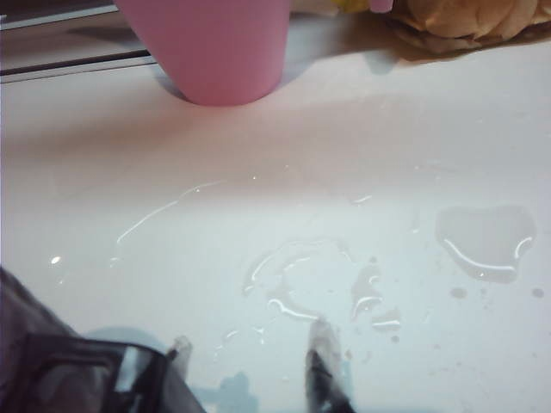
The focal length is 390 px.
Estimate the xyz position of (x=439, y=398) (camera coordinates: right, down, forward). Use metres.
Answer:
(0.056, 0.068, 0.138)

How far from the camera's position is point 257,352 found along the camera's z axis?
6.38 inches

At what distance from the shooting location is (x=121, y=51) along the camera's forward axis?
16.13 inches

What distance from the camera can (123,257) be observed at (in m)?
0.21

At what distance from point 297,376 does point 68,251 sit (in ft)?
0.49

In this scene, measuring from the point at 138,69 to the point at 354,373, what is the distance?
0.34 m

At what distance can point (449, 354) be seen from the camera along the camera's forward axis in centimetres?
14.8

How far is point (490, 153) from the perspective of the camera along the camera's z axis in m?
0.22

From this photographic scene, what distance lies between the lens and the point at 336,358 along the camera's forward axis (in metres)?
0.15

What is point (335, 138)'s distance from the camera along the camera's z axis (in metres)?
0.25

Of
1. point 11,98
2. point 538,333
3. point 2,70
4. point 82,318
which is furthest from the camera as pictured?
point 2,70

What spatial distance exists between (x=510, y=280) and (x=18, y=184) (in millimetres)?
306

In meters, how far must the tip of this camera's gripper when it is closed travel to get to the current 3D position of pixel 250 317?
0.08

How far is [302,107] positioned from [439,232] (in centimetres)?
13.9

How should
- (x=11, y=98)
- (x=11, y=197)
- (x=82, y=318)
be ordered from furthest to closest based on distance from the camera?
(x=11, y=98), (x=11, y=197), (x=82, y=318)

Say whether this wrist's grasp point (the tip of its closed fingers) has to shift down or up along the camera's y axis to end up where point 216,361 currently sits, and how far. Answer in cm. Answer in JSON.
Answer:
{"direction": "down", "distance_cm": 2.8}

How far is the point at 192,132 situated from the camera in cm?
28.4

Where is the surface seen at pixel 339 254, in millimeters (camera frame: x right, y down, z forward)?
(28, 24, 188)

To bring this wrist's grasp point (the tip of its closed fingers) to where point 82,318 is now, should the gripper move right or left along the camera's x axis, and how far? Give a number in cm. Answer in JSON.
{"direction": "left", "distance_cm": 8.6}

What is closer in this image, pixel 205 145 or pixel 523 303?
pixel 523 303

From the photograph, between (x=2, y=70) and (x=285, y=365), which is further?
(x=2, y=70)

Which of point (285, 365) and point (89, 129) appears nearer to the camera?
point (285, 365)

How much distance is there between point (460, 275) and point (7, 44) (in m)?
0.59

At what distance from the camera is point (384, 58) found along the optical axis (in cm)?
30.7

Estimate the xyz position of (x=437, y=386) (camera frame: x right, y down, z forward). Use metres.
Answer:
(0.056, 0.065, 0.141)

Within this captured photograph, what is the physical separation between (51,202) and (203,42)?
0.14 metres

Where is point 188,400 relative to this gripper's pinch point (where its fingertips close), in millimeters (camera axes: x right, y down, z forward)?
(-27, 39, 58)
